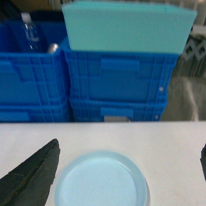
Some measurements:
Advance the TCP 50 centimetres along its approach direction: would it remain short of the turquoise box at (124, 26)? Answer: No.
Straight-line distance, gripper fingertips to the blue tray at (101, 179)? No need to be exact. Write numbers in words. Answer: Thirty-one centimetres.
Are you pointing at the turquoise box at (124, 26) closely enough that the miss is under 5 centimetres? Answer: Yes.
